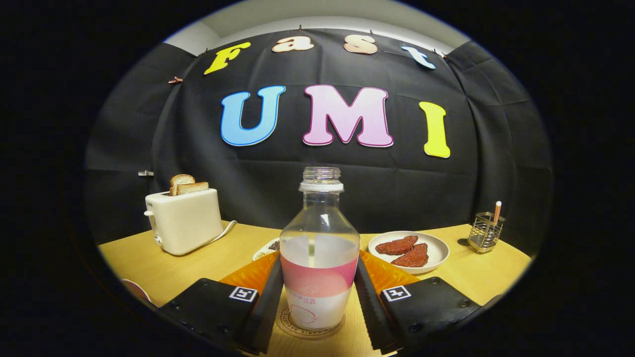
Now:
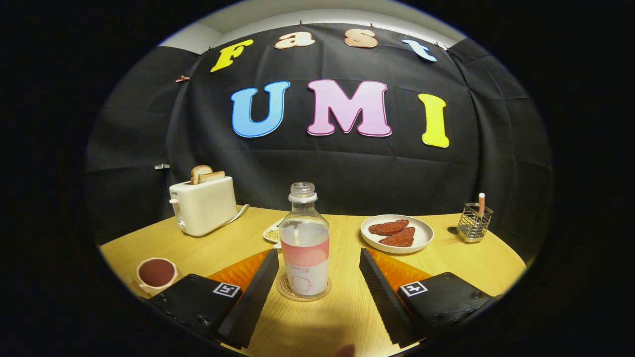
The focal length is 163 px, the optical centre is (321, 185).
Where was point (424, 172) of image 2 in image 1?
[426, 184]
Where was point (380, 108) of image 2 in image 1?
[381, 116]
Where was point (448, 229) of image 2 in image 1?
[458, 241]
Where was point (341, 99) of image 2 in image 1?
[339, 106]
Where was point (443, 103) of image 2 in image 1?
[443, 111]
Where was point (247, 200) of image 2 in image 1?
[234, 216]
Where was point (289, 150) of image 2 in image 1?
[282, 161]
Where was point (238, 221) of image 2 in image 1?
[224, 240]
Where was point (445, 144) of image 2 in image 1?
[447, 154]
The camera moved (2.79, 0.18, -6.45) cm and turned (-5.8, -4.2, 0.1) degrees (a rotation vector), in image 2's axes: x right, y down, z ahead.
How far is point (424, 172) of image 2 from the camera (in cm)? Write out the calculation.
Match in image 1: (426, 184)
Lens distortion: too large to triangulate
Depth by eye ≈ 57.4 cm
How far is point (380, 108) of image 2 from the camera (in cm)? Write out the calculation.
Match in image 1: (381, 116)
Lens distortion: too large to triangulate
Depth by eye ≈ 54.7 cm
